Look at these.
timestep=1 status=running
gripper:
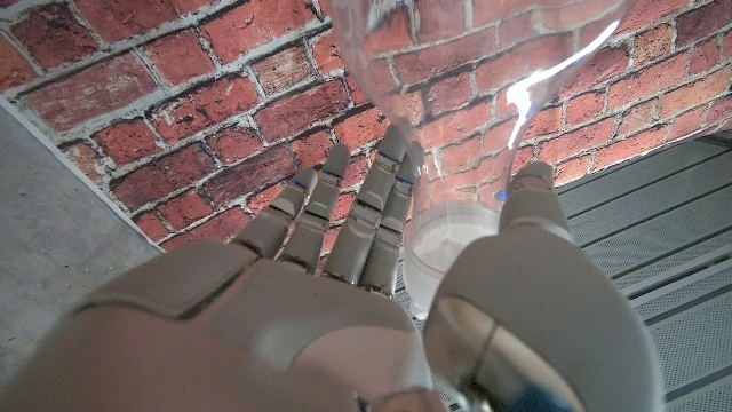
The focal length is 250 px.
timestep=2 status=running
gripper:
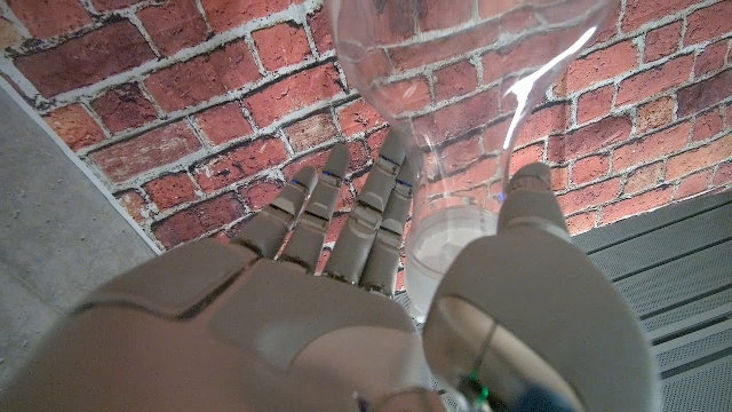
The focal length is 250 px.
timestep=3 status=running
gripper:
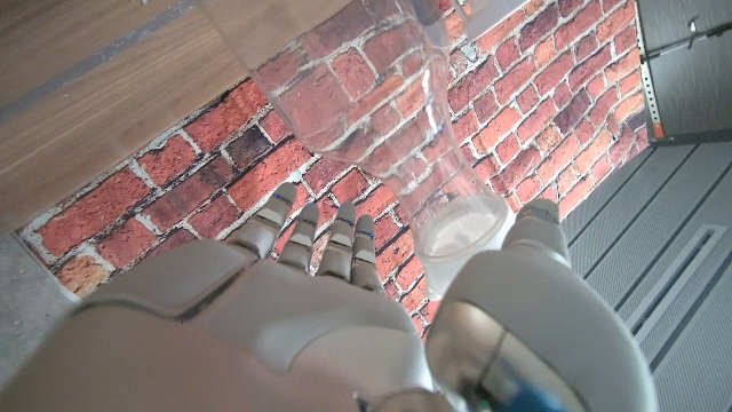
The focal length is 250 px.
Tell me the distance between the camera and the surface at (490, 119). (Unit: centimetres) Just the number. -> 72.2
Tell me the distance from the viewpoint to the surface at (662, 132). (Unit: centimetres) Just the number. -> 178.6
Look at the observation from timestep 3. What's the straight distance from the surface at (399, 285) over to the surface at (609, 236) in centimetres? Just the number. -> 158.1
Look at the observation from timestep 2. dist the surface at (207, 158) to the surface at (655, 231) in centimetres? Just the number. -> 218.9
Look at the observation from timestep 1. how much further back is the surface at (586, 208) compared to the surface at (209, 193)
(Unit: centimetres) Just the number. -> 97.2
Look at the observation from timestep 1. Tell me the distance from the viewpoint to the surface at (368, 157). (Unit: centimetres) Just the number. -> 53.4
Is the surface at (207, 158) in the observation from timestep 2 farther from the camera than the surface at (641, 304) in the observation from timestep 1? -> No.
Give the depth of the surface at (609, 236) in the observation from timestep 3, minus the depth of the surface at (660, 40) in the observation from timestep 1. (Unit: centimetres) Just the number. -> 99.7
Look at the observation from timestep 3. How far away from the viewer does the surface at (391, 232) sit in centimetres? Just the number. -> 67.8
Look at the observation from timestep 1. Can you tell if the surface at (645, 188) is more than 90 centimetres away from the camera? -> Yes.
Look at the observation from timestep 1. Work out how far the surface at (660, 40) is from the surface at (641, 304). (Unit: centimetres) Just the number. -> 105.0
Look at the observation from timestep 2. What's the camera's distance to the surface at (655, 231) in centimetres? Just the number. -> 146.3
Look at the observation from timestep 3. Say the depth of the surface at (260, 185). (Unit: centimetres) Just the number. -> 56.1
